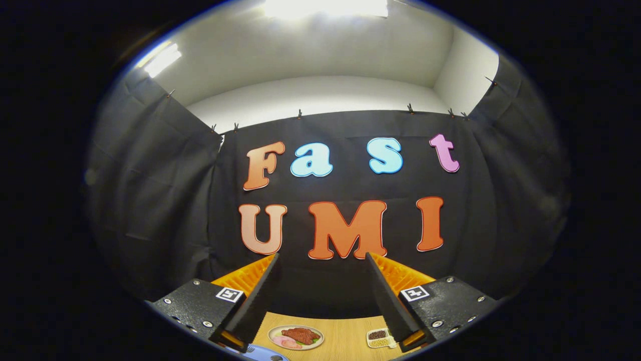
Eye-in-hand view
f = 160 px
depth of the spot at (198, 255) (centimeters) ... 69.4
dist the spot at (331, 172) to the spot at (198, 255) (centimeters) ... 100.2
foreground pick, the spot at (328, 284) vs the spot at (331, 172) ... spot at (328, 284)
